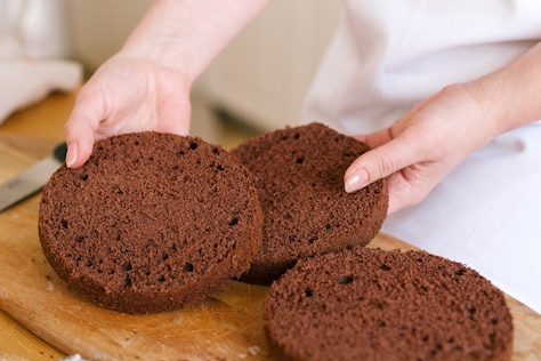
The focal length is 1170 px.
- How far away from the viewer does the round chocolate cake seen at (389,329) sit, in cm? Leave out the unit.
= 69.8
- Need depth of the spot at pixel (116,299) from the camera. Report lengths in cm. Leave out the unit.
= 75.2
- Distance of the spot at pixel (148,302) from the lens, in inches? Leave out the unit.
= 29.5
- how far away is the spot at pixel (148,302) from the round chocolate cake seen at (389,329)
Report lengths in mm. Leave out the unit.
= 154
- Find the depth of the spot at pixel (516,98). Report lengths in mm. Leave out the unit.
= 823
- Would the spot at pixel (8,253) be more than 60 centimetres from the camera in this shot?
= yes
